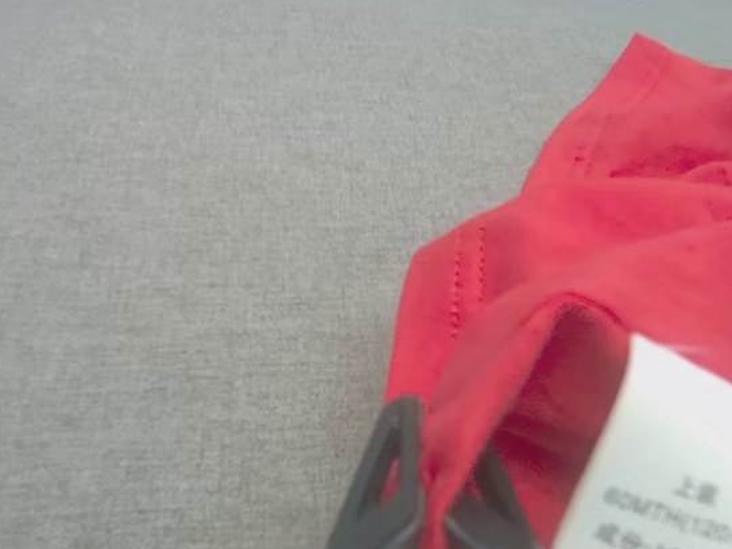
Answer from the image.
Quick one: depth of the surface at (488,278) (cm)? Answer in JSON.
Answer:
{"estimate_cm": 12.5}
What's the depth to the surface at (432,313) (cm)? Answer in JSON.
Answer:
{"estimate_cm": 12.8}
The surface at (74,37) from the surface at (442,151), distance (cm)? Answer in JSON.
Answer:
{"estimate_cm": 15.4}
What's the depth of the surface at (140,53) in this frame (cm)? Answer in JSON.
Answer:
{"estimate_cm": 26.4}
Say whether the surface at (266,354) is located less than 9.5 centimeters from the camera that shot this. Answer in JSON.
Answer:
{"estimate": false}
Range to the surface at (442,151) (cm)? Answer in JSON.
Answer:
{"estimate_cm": 22.0}
